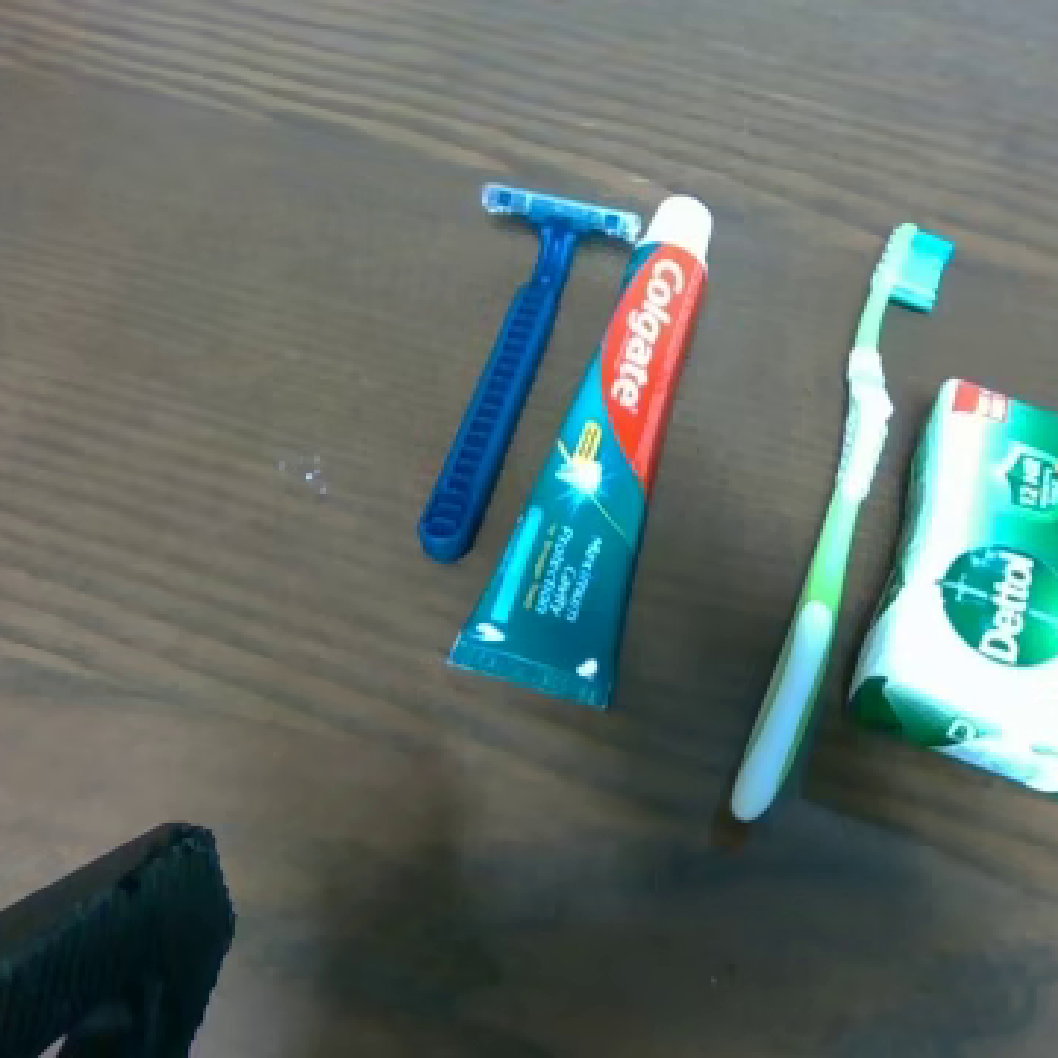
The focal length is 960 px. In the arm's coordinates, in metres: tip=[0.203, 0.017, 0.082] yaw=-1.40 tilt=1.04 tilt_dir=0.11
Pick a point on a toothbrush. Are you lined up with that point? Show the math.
Toothbrush: pixel (915, 260)
Where the gripper would land, going straight down: (592, 998)
Offset right in the picture ≈ 0.083 m
Offset up in the picture ≈ 0.196 m
Picture right, in the arm's axes = (cos(yaw), sin(yaw)) = (cos(-1.40), sin(-1.40)) = (0.170, -0.985)
Picture up, in the arm's axes = (-sin(yaw), cos(yaw)) = (0.985, 0.170)
Move = offset right × picture right + offset up × picture up = 0.083 × (0.170, -0.985) + 0.196 × (0.985, 0.170) = (0.207, -0.048) m
New position = tip + move = (0.203, 0.017) + (0.207, -0.048) = (0.410, -0.031) m
Distance to move = √(0.207² + (-0.048)²) = 0.212 m
Lined up (within 0.02 m)? 0.212 ≥ 0.02, so no
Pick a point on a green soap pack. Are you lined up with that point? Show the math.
Green soap pack: pixel (1006, 659)
Where the gripper would land, going straight down: (592, 998)
Offset right in the picture ≈ 0.077 m
Offset up in the picture ≈ 0.059 m
Picture right, in the arm's axes = (cos(yaw), sin(yaw)) = (cos(-1.40), sin(-1.40)) = (0.170, -0.985)
Picture up, in the arm's axes = (-sin(yaw), cos(yaw)) = (0.985, 0.170)
Move = offset right × picture right + offset up × picture up = 0.077 × (0.170, -0.985) + 0.059 × (0.985, 0.170) = (0.071, -0.066) m
New position = tip + move = (0.203, 0.017) + (0.071, -0.066) = (0.274, -0.049) m
Distance to move = √(0.071² + (-0.066)²) = 0.097 m
Lined up (within 0.02 m)? 0.097 ≥ 0.02, so no
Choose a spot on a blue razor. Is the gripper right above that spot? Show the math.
Blue razor: pixel (568, 218)
Where the gripper would land, going straight down: (592, 998)
Offset right in the picture ≈ -0.017 m
Offset up in the picture ≈ 0.199 m
Picture right, in the arm's axes = (cos(yaw), sin(yaw)) = (cos(-1.40), sin(-1.40)) = (0.170, -0.985)
Picture up, in the arm's axes = (-sin(yaw), cos(yaw)) = (0.985, 0.170)
Move = offset right × picture right + offset up × picture up = -0.017 × (0.170, -0.985) + 0.199 × (0.985, 0.170) = (0.193, 0.051) m
New position = tip + move = (0.203, 0.017) + (0.193, 0.051) = (0.396, 0.068) m
Distance to move = √(0.193² + 0.051²) = 0.200 m
Lined up (within 0.02 m)? 0.200 ≥ 0.02, so no
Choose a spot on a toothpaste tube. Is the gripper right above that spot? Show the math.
Toothpaste tube: pixel (542, 636)
Where the gripper would land, going straight down: (592, 998)
Offset right in the picture ≈ -0.015 m
Offset up in the picture ≈ 0.068 m
Picture right, in the arm's axes = (cos(yaw), sin(yaw)) = (cos(-1.40), sin(-1.40)) = (0.170, -0.985)
Picture up, in the arm's axes = (-sin(yaw), cos(yaw)) = (0.985, 0.170)
Move = offset right × picture right + offset up × picture up = -0.015 × (0.170, -0.985) + 0.068 × (0.985, 0.170) = (0.064, 0.026) m
New position = tip + move = (0.203, 0.017) + (0.064, 0.026) = (0.267, 0.043) m
Distance to move = √(0.064² + 0.026²) = 0.069 m
Lined up (within 0.02 m)? 0.069 ≥ 0.02, so no
